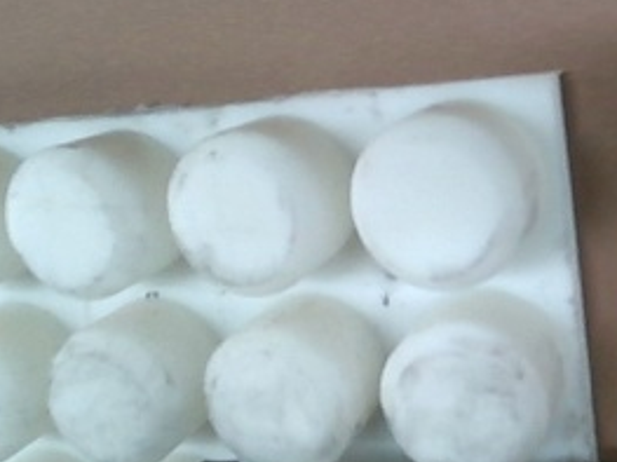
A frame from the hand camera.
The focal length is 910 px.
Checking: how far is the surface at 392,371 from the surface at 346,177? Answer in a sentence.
It's about 3.1 centimetres.

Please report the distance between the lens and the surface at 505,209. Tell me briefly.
Looks like 12.4 centimetres.

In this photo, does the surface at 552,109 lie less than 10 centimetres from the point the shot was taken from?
Nope

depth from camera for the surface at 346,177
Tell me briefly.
14.5 centimetres or so.

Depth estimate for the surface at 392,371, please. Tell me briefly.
13.8 centimetres, roughly.

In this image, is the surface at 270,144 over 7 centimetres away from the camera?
Yep

